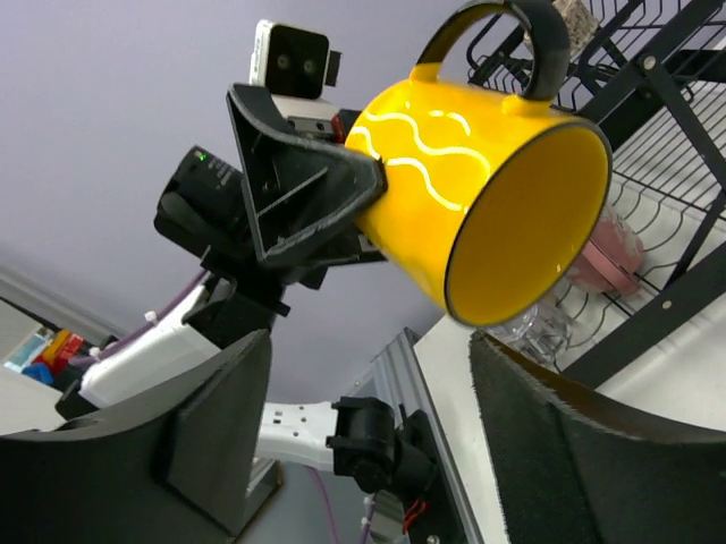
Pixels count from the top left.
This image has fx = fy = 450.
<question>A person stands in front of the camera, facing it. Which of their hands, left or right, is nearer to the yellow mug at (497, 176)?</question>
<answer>left</answer>
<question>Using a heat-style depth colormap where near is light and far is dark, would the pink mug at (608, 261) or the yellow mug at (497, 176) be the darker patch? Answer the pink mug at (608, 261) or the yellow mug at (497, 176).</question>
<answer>the pink mug</answer>
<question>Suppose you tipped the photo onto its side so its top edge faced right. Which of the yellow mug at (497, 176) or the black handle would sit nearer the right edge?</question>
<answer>the black handle</answer>
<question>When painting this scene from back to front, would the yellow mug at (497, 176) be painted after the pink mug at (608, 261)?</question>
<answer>yes</answer>
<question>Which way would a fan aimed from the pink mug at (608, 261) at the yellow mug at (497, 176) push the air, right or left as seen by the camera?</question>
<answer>left</answer>
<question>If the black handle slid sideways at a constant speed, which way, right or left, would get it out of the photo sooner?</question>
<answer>right</answer>
